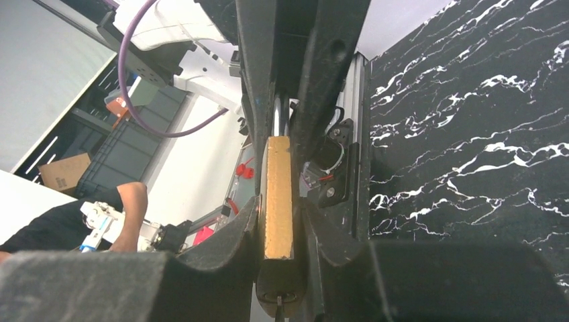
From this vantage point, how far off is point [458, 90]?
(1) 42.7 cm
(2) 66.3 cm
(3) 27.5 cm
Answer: 1
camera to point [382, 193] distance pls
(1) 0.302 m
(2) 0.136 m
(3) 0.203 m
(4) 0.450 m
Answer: 4
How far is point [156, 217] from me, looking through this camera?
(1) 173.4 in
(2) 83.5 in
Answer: 2
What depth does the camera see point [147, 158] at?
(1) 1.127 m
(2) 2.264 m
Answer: 2
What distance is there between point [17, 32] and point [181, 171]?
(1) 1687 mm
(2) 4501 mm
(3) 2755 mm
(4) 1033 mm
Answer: 1
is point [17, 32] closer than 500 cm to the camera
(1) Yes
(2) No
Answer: 1
